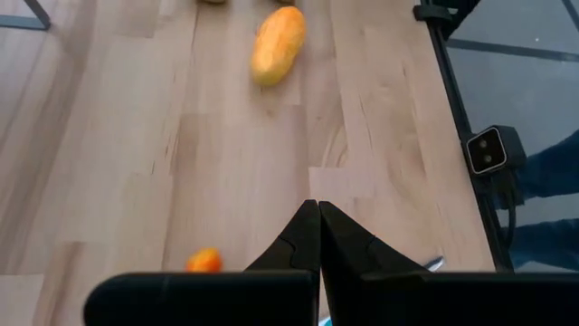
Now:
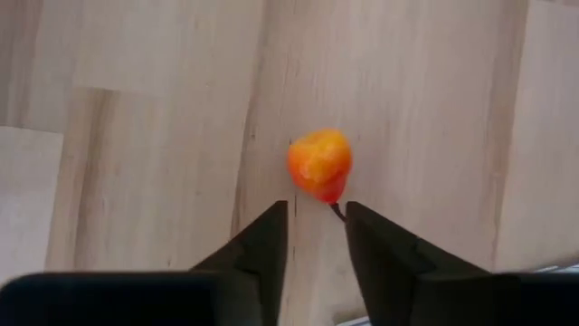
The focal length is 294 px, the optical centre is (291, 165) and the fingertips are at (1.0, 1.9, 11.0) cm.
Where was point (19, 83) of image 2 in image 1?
[19, 247]
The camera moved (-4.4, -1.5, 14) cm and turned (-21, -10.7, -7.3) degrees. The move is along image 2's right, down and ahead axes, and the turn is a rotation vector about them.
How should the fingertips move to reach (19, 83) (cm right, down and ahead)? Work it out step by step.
Same point in image 1: (19, 247)
Lens distortion: small
With the camera's turn undone = (19, 247) rotated by (21, 10.7, 7.3) degrees = (109, 107)
Disparity in x = 109 − 19 = 90 px
Pixels from centre = 109 − 291 = -182 px
Depth = (focal length × move right − pixels from centre × move ahead) / disparity = (294 × (-4.4) − (-182) × 14) / 90 = (-1293.6 − (-2548)) / 90 = 1254.4 / 90 = 13.9 cm
Right of the camera = (x − centre x) × depth / focal length = (19 − 291) × 13.9 / 294 = -12.9 cm
Down from the camera = (y − centre y) × depth / focal length = (83 − 165) × 13.9 / 294 = -3.9 cm
From the fingertips = (right, down, depth) − fingertips = (-12.9, -3.9, 13.9) − (1.0, 1.9, 11.0) = (-13.9, -5.8, 2.9) cm
Would the fingertips close on that exact spot? no
